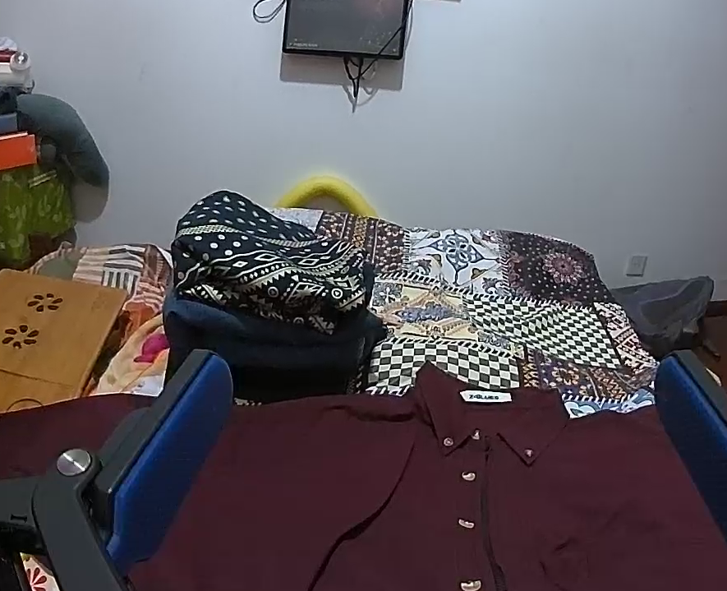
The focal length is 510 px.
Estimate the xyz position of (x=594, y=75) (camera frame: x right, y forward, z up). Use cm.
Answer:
(82.2, 155.1, 78.1)

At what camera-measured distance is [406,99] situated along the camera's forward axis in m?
1.618

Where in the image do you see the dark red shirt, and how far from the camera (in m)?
[442,546], 0.348 m

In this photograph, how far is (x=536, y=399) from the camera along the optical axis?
23.17 inches

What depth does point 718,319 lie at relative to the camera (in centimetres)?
191.6

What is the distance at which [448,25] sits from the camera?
1.500 metres

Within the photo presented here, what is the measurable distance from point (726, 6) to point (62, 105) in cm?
258.0

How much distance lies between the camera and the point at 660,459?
1.359 ft

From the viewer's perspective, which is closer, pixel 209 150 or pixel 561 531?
pixel 561 531

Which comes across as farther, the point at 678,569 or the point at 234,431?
the point at 234,431

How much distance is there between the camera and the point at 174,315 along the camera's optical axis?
1.738ft

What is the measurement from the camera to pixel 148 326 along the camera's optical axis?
853mm

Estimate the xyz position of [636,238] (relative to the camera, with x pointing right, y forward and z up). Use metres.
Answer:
(1.099, 1.823, 0.205)

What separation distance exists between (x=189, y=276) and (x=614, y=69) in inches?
66.45

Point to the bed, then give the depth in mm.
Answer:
[491, 291], 934 mm

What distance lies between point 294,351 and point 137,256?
2.683 ft

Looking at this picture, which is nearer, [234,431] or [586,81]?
[234,431]

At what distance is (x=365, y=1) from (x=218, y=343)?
1308 mm

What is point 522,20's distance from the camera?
4.857ft
